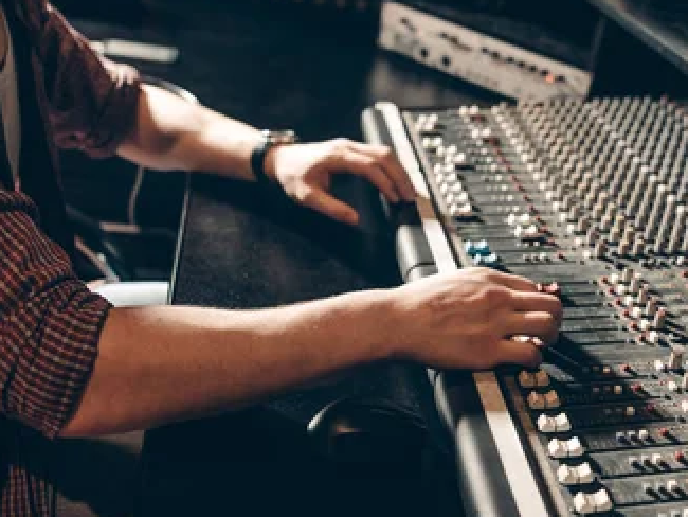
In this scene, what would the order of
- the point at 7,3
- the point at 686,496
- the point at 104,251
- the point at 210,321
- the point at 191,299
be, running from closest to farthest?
the point at 686,496 → the point at 210,321 → the point at 191,299 → the point at 7,3 → the point at 104,251

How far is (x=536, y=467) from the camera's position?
0.66 meters

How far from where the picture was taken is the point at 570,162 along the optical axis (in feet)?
3.78

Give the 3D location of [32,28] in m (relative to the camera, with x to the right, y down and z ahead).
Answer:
(-0.42, -0.31, 1.29)

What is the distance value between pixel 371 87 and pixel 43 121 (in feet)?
2.03

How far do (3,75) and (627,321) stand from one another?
34.1 inches

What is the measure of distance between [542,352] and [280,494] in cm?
26

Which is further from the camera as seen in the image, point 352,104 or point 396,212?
point 352,104

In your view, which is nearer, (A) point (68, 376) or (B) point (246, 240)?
(A) point (68, 376)

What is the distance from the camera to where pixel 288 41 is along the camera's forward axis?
1.87 meters

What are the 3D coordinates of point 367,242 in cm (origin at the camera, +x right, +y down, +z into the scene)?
(3, -2, 117)

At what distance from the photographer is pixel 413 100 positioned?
1604mm

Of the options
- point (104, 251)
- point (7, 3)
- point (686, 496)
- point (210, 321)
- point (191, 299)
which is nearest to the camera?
point (686, 496)

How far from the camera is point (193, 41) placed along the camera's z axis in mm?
1818

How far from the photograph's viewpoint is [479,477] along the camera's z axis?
25.9 inches

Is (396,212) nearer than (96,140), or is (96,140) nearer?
(396,212)

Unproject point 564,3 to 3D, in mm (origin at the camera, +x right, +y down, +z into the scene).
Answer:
(432, -500, 1768)

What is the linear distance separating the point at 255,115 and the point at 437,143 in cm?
40

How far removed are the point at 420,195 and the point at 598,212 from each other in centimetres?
21

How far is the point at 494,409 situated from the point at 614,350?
5.9 inches

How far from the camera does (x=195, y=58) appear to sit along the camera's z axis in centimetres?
174

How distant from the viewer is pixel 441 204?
1.07 meters

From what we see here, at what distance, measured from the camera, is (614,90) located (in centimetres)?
156
